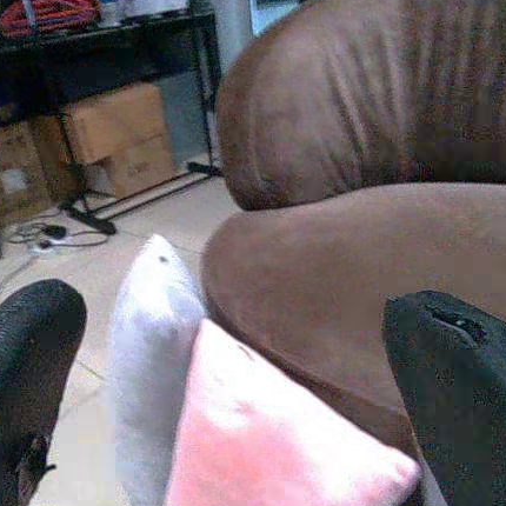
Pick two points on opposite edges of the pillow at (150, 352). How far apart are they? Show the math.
True size ≈ 37.2 cm
Edges: (124, 488), (172, 247)
Apparent size = √((172 - 124)² + (488 - 247)²) = 246 px
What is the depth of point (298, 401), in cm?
45.2
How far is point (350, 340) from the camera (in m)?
0.467
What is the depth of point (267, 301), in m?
0.555
